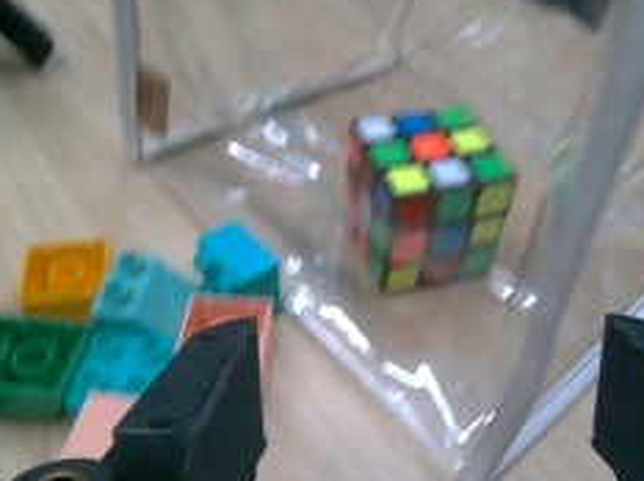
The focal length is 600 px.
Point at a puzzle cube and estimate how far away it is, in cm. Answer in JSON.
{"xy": [432, 175], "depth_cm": 24.2}
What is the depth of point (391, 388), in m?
0.243
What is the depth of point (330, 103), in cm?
37.7
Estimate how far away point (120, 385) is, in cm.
20.7
